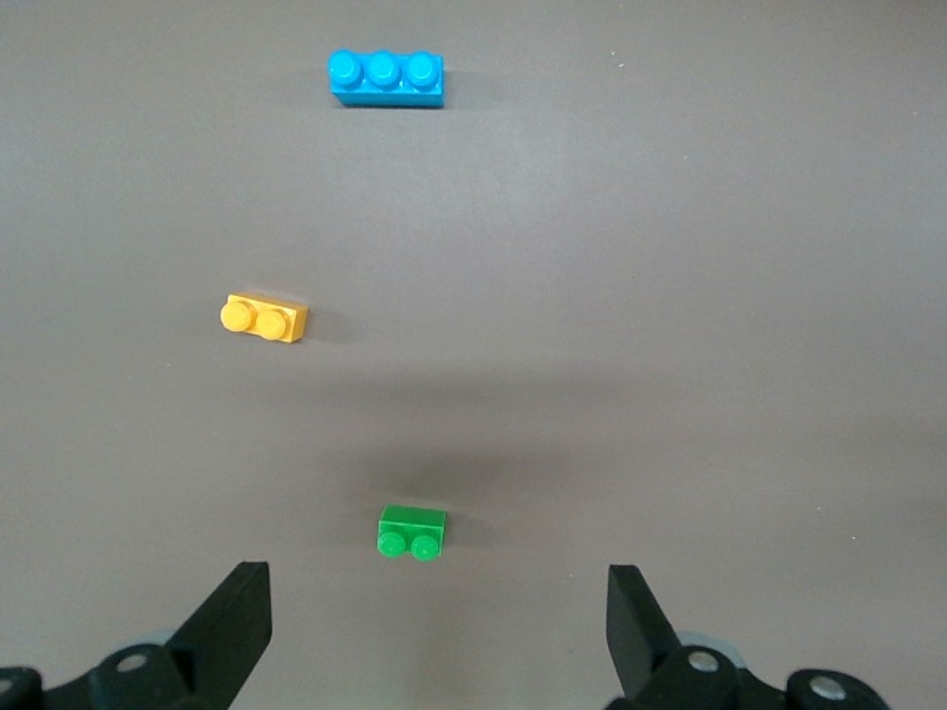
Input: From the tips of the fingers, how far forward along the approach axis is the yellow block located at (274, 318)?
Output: 35.3 cm.
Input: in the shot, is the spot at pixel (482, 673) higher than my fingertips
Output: No.
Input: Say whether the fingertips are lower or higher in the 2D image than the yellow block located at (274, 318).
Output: Lower.
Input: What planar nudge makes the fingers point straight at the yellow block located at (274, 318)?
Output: Left by 17.2 cm, up by 7.0 cm.
